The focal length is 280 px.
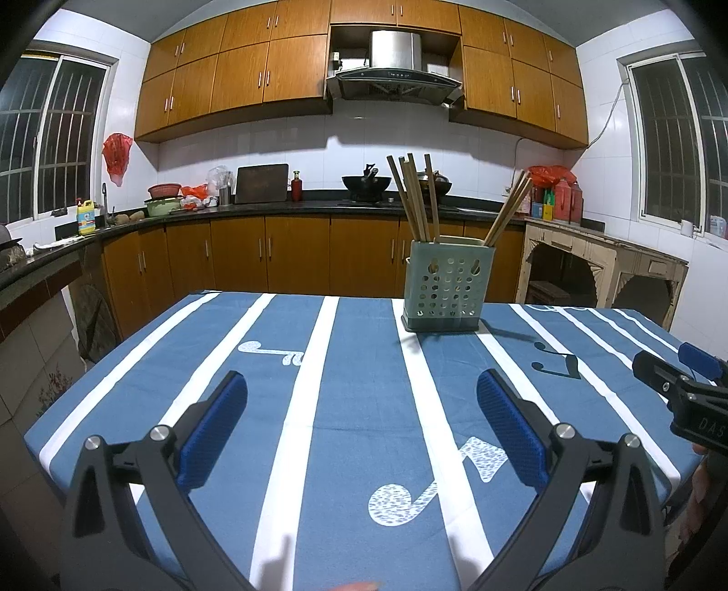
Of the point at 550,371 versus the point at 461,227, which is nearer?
the point at 550,371

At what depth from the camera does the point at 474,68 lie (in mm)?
1324

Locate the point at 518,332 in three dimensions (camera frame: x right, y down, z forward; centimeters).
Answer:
(28.0, 6.5, 44.4)

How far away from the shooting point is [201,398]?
0.26 m

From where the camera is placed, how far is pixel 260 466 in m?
0.19

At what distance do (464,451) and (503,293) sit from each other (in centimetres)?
166.0

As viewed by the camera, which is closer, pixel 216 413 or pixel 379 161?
pixel 216 413

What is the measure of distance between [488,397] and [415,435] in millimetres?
161

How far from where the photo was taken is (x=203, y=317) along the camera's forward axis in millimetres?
445

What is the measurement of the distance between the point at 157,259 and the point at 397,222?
1568mm

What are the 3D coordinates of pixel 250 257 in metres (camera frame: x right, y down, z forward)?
(-0.690, -0.237, 1.592)

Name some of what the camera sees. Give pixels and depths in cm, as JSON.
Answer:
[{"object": "perforated plastic holder", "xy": [448, 287], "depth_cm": 41.9}]

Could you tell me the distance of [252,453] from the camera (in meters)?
0.20

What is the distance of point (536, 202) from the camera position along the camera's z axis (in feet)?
6.08

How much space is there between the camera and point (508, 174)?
6.308ft

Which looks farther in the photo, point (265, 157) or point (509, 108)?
point (265, 157)

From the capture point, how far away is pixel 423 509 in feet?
0.53

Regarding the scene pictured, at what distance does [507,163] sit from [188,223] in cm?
243.1
